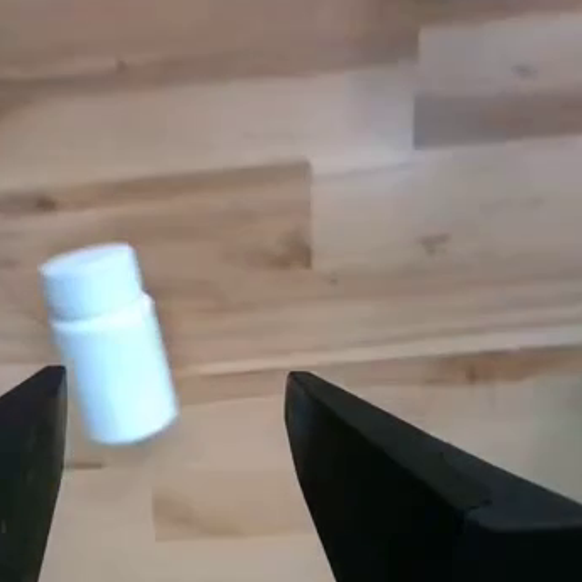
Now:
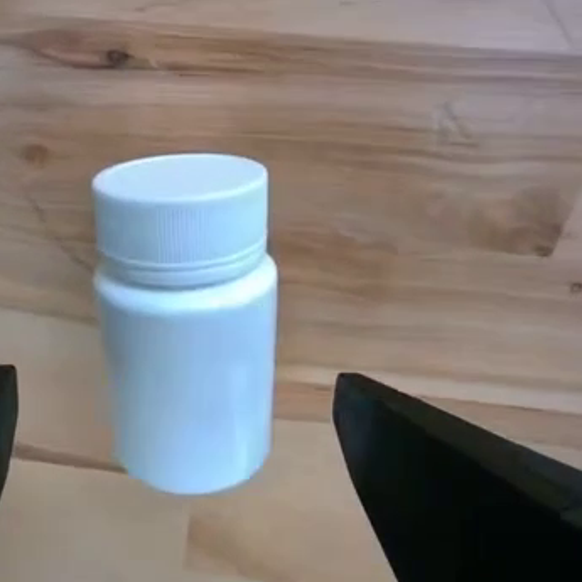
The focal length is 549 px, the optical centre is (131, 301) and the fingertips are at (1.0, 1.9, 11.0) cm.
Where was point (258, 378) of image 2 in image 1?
[154, 363]
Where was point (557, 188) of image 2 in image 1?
[296, 229]
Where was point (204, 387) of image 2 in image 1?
[126, 369]
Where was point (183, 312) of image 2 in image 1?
[105, 328]
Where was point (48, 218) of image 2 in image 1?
[20, 300]
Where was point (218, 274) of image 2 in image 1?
[118, 305]
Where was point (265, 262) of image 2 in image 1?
[143, 296]
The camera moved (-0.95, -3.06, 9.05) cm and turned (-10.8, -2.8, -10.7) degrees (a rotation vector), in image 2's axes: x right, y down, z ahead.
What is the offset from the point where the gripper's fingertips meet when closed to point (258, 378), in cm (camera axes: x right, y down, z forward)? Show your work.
Match in image 1: (154, 363)
Lens distortion: small
Corrected for the turn = (154, 363) rotated by (10.8, 2.8, 10.7) degrees = (178, 265)
Disparity in y = 265 - 378 = -113 px
Pixels from centre = 265 - 301 = -36 px
Depth = (focal length · move down - pixels from centre · move ahead) / disparity = (549 · (-3.06) - (-36) · 9.05) / (-113) = (-1679.94 - (-325.8)) / (-113) = -1354.14 / (-113) = 12.0 cm
Right of the camera = (x - centre x) · depth / focal length = (258 - 131) · 12.0 / 549 = 2.8 cm
Down from the camera = (y - centre y) · depth / focal length = (378 - 301) · 12.0 / 549 = 1.7 cm
From the fingertips = (right, down, depth) - fingertips = (2.8, 1.7, 12.0) - (1.0, 1.9, 11.0) = (1.8, -0.2, 1.0) cm
Between the fingers? maybe
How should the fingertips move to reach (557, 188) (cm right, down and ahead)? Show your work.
Match in image 1: (296, 229)
Lens distortion: small
Corrected for the turn = (296, 229) rotated by (10.8, 2.8, 10.7) degrees = (354, 155)
Disparity in x = 354 - 557 = -203 px
Pixels from centre = 354 - 131 = 223 px
Depth = (focal length · move right - pixels from centre · move ahead) / disparity = (549 · (-0.95) - 223 · 9.05) / (-203) = (-521.55 - 2018.15) / (-203) = -2539.7 / (-203) = 12.5 cm
Right of the camera = (x - centre x) · depth / focal length = (557 - 131) · 12.5 / 549 = 9.7 cm
Down from the camera = (y - centre y) · depth / focal length = (188 - 301) · 12.5 / 549 = -2.6 cm
From the fingertips = (right, down, depth) - fingertips = (9.7, -2.6, 12.5) - (1.0, 1.9, 11.0) = (8.7, -4.5, 1.5) cm
Between the fingers? no
